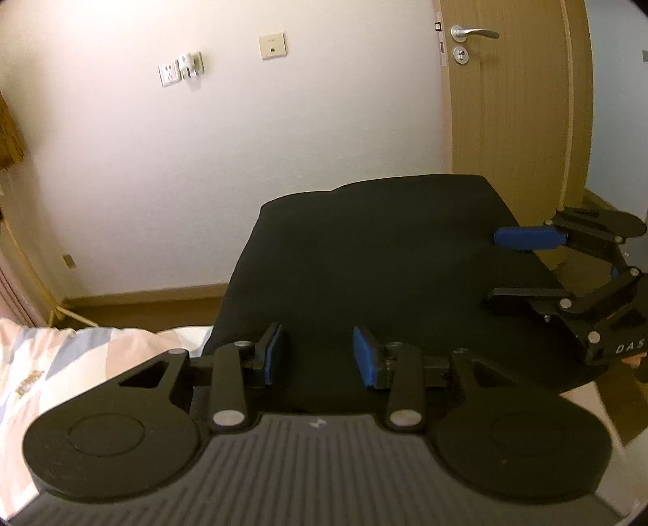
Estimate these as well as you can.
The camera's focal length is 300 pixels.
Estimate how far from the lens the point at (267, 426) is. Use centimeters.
5.8
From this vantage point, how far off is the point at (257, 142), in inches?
41.7
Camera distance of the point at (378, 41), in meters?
0.858
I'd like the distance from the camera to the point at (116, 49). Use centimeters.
77.2
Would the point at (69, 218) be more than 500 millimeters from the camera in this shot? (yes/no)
Yes.
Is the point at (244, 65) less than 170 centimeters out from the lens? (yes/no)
Yes.
